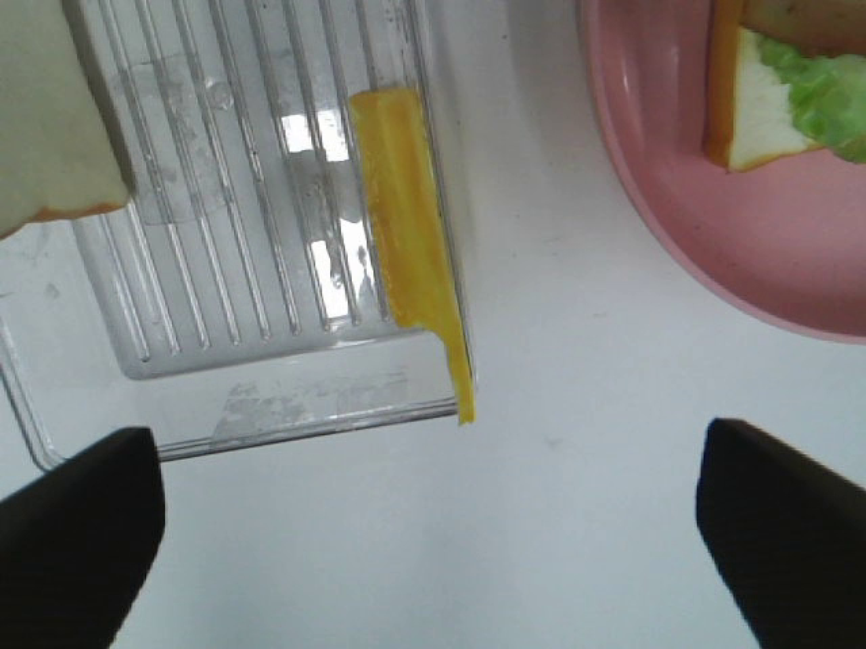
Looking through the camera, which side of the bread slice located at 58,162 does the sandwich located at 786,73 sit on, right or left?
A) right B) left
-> A
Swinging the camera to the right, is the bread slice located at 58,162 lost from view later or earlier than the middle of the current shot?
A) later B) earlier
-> B
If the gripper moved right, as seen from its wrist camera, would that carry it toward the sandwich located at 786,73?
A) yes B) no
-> A
